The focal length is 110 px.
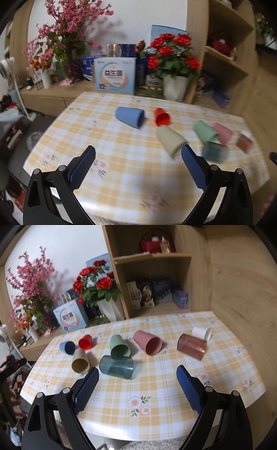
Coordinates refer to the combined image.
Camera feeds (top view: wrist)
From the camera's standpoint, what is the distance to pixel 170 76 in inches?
20.85

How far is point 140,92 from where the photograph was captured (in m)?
0.73

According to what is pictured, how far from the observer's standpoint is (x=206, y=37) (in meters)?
0.34

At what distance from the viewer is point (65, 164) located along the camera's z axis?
24.9 centimetres

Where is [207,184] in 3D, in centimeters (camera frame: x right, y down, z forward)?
(5.3, 5.3, 5.5)

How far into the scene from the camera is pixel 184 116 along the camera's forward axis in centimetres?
49.6

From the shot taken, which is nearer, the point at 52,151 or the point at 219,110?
the point at 52,151

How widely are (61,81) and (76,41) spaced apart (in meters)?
0.44

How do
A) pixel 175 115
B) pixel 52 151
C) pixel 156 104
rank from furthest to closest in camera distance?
pixel 156 104 > pixel 175 115 > pixel 52 151

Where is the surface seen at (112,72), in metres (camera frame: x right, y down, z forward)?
(-0.167, -0.269, 0.632)

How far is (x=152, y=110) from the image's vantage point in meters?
0.52

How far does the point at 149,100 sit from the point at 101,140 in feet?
1.17

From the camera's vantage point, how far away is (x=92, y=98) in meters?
0.57

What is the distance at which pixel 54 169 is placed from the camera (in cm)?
22.3

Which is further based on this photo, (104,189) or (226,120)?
(226,120)

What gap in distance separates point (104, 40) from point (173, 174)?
1037 mm

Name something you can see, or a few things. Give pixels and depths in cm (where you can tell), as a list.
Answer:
- pink blossom plant (69, 34)
- blue cup (129, 117): 38.1 cm

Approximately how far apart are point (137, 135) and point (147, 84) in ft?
1.87
